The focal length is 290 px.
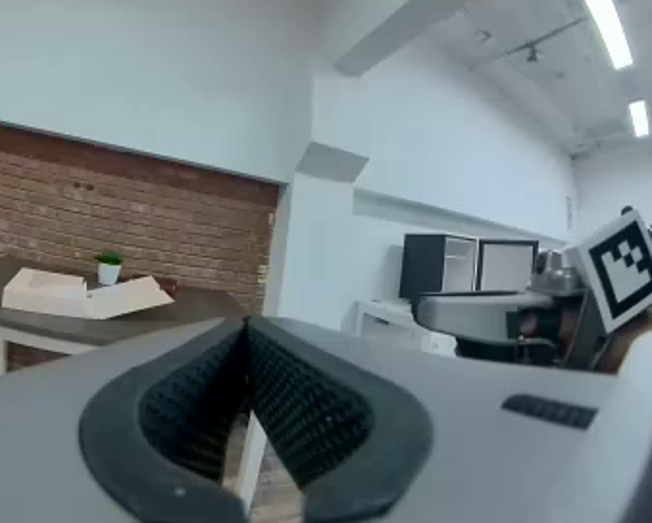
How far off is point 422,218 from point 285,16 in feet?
6.07

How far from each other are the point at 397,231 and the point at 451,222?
2.342 ft

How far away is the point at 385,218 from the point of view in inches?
84.77

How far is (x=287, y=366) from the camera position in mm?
96

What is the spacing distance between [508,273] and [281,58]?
213.5 centimetres

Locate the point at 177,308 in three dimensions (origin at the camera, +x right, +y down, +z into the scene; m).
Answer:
(-0.572, 0.212, 1.076)

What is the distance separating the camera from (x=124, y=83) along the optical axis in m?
1.03

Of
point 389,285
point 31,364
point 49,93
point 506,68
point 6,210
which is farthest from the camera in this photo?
point 506,68

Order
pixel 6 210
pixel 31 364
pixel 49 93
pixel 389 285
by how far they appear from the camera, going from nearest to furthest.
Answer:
1. pixel 49 93
2. pixel 6 210
3. pixel 31 364
4. pixel 389 285

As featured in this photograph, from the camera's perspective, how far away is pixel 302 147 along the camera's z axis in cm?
148.7

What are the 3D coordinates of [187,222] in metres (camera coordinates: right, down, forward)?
(-0.745, -0.193, 1.448)

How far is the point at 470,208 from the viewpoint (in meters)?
2.61

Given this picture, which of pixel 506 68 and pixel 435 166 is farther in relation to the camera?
pixel 506 68

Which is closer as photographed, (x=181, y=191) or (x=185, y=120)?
(x=185, y=120)

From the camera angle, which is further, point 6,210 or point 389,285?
point 389,285

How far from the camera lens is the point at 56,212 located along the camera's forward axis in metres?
1.05

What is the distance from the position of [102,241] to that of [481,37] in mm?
3392

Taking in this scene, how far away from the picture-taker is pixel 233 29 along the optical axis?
131.2cm

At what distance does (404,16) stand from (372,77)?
861mm

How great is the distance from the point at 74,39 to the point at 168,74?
57.9cm

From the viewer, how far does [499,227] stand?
3.07 meters

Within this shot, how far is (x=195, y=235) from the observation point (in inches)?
58.38

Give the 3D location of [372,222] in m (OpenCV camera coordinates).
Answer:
(0.328, -0.269, 2.080)
